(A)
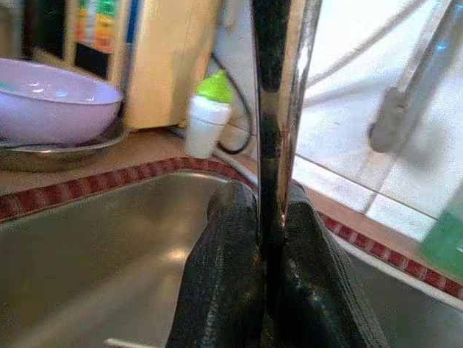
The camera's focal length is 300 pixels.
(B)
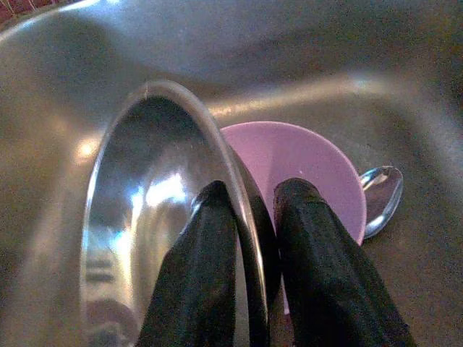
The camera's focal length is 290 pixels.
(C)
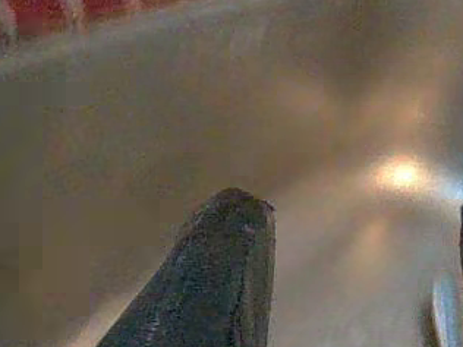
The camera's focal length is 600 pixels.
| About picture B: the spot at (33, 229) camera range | 10.6 inches |
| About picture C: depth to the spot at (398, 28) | 11.1 inches |
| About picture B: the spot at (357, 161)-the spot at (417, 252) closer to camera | The spot at (417, 252) |
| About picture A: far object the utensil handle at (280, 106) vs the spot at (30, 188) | The spot at (30, 188) |
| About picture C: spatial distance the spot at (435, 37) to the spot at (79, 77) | 7.0 inches |
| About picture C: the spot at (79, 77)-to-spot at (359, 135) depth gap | 4.7 inches |
